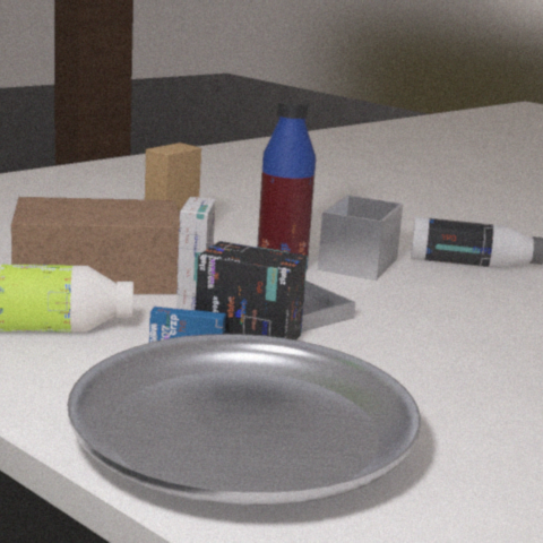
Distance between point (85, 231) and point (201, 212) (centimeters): 11.6 centimeters
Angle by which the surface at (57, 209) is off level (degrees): 0 deg
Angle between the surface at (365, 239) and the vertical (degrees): 0 deg
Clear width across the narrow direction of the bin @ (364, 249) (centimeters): 5.8 centimeters
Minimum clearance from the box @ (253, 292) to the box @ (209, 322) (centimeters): 0.6 centimeters
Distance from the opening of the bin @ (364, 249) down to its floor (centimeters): 6.0 centimeters
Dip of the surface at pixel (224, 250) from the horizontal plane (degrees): 0 deg
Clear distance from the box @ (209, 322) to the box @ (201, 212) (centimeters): 6.3 centimeters
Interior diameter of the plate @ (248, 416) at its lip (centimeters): 23.5 centimeters
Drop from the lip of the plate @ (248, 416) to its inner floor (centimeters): 2.1 centimeters
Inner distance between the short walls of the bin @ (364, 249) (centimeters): 8.1 centimeters
